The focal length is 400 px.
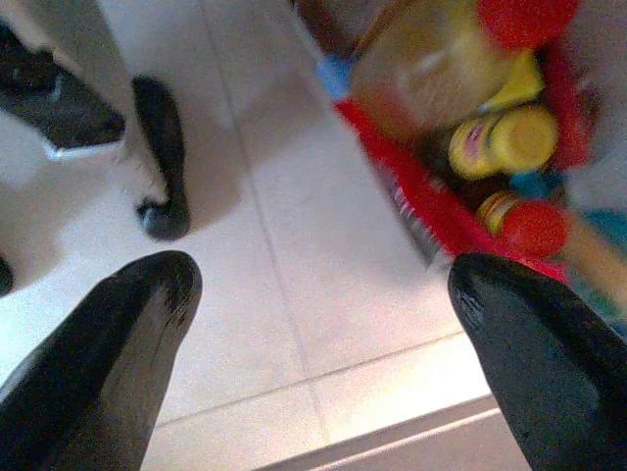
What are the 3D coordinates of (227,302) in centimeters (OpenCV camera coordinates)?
(-13.2, 11.0, 60.7)

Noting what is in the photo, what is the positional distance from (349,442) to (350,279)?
0.28 meters

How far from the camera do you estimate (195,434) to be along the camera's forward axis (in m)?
0.63

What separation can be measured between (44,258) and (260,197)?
0.32m

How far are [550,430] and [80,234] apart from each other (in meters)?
0.62

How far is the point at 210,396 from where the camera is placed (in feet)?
2.05

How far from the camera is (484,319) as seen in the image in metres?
0.09

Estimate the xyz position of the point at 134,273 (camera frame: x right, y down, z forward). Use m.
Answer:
(-0.035, 0.008, 0.078)

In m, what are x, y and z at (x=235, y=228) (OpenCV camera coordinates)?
(-0.117, -0.004, 0.594)

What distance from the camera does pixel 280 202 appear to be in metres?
0.59

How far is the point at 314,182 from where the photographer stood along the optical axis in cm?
59.5

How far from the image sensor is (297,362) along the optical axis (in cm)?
63.5

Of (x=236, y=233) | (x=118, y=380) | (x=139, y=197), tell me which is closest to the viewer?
(x=118, y=380)

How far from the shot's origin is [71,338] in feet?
0.20

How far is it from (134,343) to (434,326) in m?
0.65

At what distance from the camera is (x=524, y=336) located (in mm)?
71

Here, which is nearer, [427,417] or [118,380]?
[118,380]

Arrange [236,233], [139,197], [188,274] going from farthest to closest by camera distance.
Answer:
1. [236,233]
2. [139,197]
3. [188,274]

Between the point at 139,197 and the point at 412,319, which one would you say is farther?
the point at 412,319

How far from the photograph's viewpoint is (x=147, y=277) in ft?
0.25

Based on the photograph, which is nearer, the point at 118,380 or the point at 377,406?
the point at 118,380

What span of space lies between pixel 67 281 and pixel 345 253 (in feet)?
1.34

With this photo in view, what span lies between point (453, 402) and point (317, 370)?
23.9 centimetres
